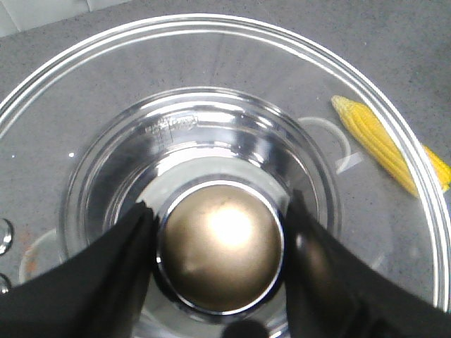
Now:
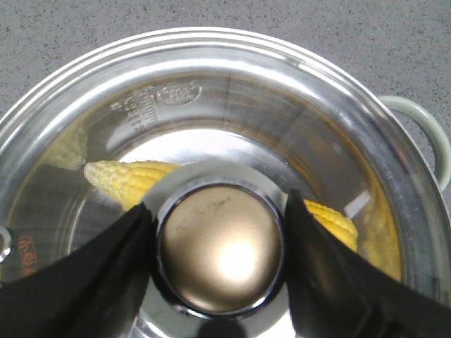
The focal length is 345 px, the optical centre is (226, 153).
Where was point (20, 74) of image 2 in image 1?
[80, 126]
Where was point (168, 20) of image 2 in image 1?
[181, 87]
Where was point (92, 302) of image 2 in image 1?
on the gripper
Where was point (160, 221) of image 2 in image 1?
moved
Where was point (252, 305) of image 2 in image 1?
moved
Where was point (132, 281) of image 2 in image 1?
on the gripper
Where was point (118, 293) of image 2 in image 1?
on the gripper
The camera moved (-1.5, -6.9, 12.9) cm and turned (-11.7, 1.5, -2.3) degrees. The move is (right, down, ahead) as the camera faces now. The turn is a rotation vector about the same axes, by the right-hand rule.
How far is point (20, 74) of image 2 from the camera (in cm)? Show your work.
Same point in image 1: (80, 126)
Lens distortion: small
With the camera's turn undone = (80, 126) rotated by (11.7, -1.5, 2.3) degrees = (66, 46)
Parallax in x = 66 - 20 = 46 px
Pixels from centre = 66 - 226 = -160 px
Depth = (focal length * move right - pixels from centre * move ahead) / parallax = (345 * (-1.5) - (-160) * 12.9) / 46 = (-517.5 - (-2064)) / 46 = 1546.5 / 46 = 33.6 cm
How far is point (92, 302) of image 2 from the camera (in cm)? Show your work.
Same point in image 1: it moves with the camera, so can't triangulate
Depth ≈ 7.2 cm
